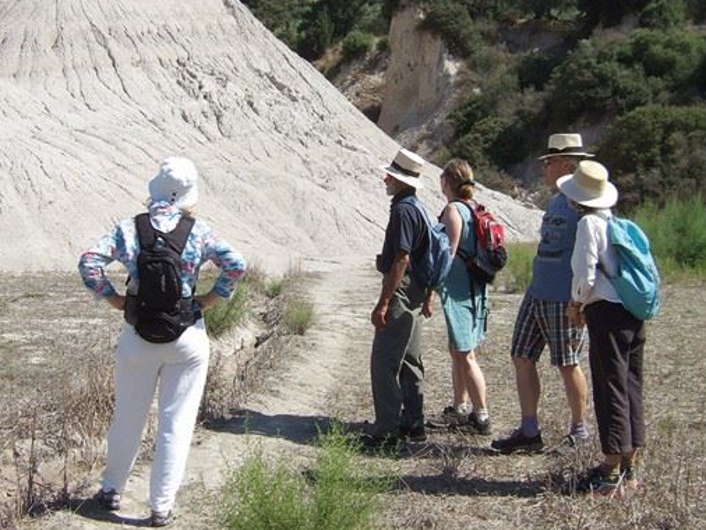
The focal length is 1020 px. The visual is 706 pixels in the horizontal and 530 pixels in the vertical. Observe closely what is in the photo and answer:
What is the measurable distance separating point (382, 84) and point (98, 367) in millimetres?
39900

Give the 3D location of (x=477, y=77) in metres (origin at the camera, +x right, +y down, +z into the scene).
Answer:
(5.03, -7.59, 41.95)

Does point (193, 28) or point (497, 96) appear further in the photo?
point (497, 96)

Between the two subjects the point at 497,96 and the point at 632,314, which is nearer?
the point at 632,314

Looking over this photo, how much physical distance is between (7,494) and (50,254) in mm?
13175

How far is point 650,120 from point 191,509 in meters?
29.5

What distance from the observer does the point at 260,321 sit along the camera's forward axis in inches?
457

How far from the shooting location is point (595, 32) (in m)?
41.0

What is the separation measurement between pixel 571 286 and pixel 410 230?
972mm

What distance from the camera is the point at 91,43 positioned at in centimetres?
2407

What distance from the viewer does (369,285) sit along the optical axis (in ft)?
54.5

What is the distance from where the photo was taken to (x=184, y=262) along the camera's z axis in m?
4.70

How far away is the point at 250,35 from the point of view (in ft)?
88.4

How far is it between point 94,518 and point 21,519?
35cm

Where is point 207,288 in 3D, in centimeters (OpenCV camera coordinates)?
(-185, 29, 1289)

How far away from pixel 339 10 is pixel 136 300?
155 ft

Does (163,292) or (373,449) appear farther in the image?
(373,449)

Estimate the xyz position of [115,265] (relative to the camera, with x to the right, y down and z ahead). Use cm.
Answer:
(-396, 1, 1682)

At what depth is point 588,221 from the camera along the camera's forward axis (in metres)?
5.05

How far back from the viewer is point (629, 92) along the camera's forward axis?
118ft

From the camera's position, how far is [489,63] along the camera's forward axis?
139ft

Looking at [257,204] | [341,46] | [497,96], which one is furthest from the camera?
[341,46]

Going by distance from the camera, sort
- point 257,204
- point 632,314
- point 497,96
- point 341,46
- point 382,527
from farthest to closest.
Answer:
point 341,46
point 497,96
point 257,204
point 632,314
point 382,527
